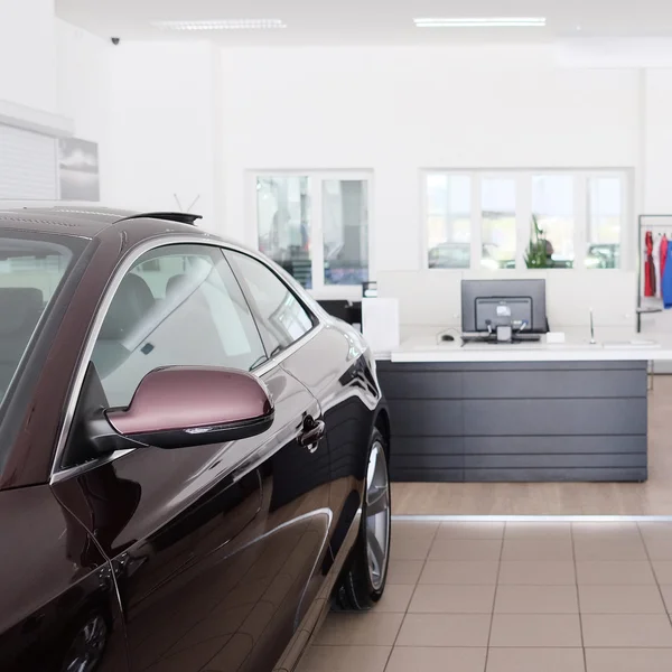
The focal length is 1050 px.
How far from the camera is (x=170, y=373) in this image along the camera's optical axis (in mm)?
1253

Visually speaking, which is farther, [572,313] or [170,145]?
[170,145]

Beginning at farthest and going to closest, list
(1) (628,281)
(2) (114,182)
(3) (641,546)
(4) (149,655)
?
(2) (114,182) > (1) (628,281) > (3) (641,546) > (4) (149,655)

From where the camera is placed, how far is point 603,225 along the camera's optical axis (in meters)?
10.6

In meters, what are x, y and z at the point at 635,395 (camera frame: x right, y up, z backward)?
(1.47, -0.29, -5.13)

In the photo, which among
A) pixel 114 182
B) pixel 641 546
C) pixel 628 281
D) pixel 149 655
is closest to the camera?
pixel 149 655

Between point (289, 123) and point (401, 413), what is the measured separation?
5808 mm

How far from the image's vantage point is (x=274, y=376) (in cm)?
198

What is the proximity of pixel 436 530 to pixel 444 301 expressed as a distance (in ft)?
8.49

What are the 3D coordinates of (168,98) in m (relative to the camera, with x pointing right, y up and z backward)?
(-1.62, 2.31, -10.16)

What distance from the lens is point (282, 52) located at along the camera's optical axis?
34.0ft

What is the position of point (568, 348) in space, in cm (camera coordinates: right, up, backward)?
(114, -6, -512)

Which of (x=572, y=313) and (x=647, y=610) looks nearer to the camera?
(x=647, y=610)

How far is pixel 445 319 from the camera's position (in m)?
6.60

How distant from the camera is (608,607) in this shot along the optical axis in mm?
3193

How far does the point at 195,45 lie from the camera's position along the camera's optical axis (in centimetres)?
1009

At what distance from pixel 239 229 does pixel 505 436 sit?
5.95 metres

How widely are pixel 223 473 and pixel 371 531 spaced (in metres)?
1.54

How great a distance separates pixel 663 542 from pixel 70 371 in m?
3.20

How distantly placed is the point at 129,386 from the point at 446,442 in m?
3.81

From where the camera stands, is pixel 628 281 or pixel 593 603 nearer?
pixel 593 603

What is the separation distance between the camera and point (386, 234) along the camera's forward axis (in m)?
10.5

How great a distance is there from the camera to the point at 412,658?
2.79 metres
